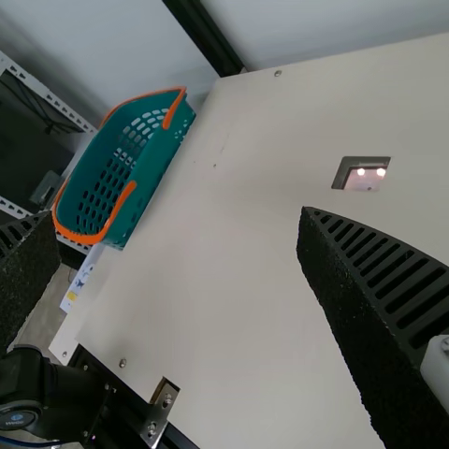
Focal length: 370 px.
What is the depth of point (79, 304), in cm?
98.0
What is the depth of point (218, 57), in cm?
74.4
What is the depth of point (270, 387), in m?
0.401
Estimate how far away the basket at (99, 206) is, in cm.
83.1
